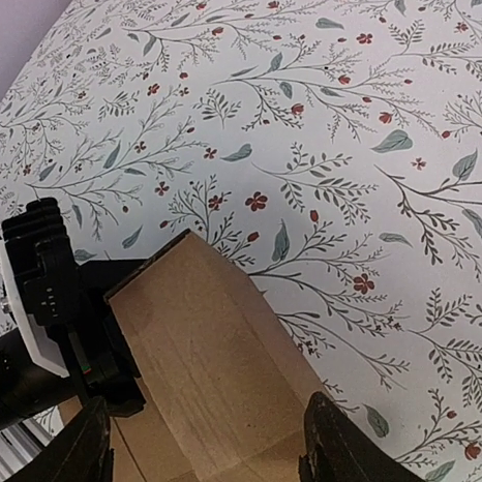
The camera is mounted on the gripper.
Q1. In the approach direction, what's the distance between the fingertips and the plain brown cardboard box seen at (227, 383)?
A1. 2.7 centimeters

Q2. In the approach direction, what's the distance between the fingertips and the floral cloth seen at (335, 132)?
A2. 21.3 centimeters

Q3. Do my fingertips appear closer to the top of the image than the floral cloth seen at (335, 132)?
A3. no

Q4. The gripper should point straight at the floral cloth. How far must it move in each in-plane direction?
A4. 10.9 centimeters right, 4.9 centimeters up

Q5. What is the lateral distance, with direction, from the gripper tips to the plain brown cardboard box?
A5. 0.8 centimeters right

